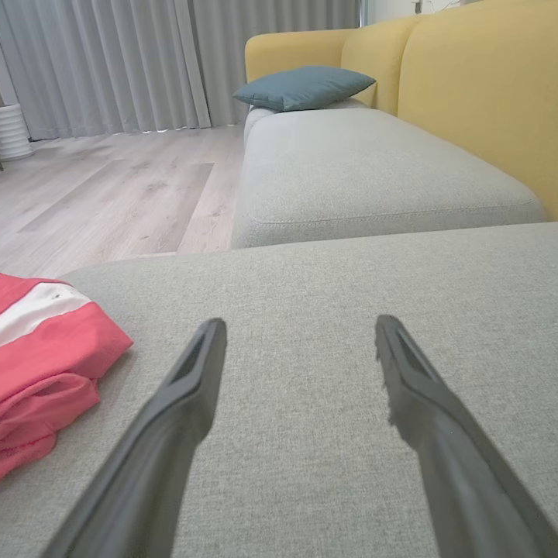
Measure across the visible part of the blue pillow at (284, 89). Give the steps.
Physical size ≈ 65.1 cm
Edge pixels: (233, 94), (374, 82)
Size in the image = √((374 − 233)² + (94 − 82)²) = 142 px
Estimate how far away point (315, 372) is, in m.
0.268
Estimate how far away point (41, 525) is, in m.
0.196
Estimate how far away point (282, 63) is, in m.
2.494
